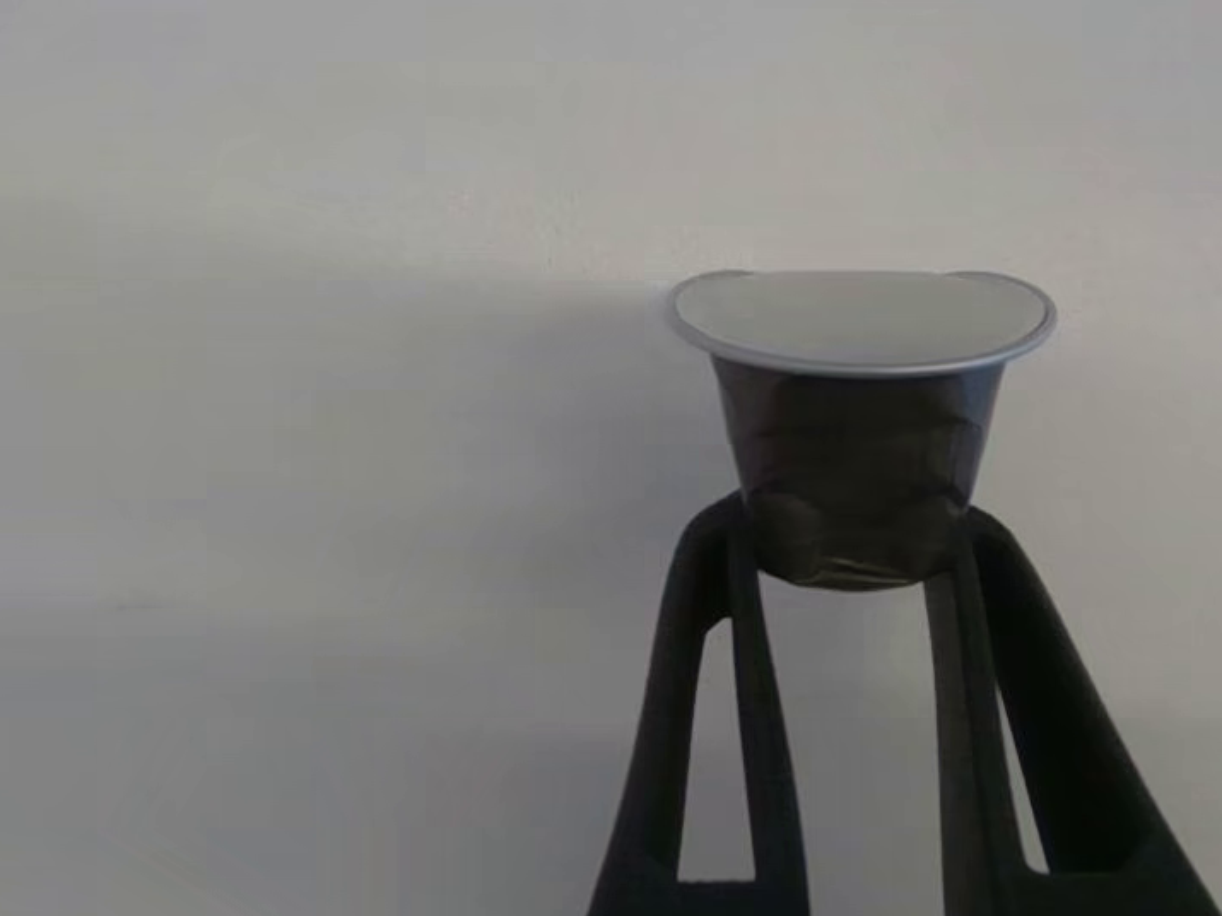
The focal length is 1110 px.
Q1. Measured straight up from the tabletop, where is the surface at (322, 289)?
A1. 0.000 m

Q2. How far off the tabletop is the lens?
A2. 0.151 m

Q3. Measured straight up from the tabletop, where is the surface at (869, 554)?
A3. 0.039 m

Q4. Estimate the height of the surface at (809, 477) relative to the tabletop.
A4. 0.039 m

